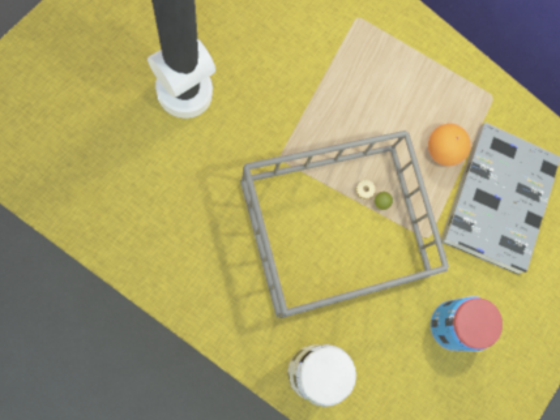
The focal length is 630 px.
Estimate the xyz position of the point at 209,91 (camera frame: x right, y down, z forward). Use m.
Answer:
(-0.110, -0.190, 1.054)

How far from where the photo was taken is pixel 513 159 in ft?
3.586

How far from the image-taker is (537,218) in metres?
1.076

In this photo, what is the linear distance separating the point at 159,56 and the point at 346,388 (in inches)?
21.37

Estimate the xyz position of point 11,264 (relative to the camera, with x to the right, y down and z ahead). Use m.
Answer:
(-0.625, 0.129, 1.590)

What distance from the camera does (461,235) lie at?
1054 millimetres

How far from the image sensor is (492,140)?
1.096m

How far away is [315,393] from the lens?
881 mm

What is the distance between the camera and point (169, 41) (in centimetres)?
85.4

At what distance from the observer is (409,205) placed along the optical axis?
107.4 cm

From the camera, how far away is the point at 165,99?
1.043 m

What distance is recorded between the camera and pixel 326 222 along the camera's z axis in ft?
3.497

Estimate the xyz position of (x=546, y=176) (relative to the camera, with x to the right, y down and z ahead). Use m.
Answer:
(0.480, -0.061, 1.094)

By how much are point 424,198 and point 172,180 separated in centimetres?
40.6
